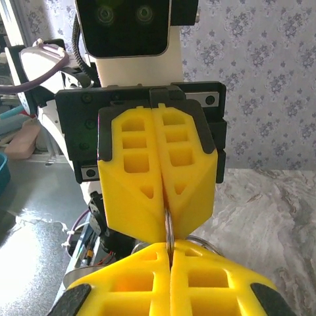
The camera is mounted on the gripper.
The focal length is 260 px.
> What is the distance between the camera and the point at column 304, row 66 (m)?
0.590
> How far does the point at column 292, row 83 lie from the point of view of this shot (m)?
0.616
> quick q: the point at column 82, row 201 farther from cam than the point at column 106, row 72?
Yep
